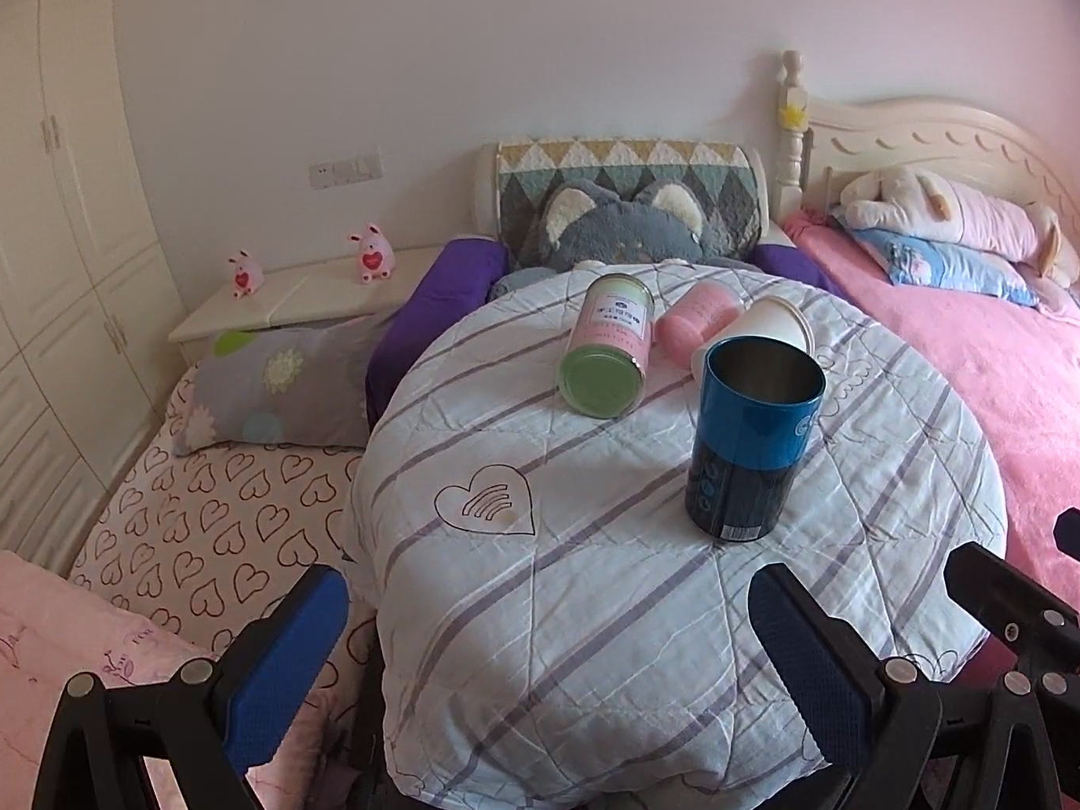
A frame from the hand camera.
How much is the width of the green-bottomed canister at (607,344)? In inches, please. 2.3 in.
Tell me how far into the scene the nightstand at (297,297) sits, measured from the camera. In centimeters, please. 127.7 cm.
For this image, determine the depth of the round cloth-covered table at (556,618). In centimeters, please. 24.9 cm.
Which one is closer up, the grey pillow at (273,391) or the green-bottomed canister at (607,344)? The green-bottomed canister.
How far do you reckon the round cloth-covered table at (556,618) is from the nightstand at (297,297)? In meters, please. 1.364 m.
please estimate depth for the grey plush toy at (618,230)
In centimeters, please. 99.9 cm.
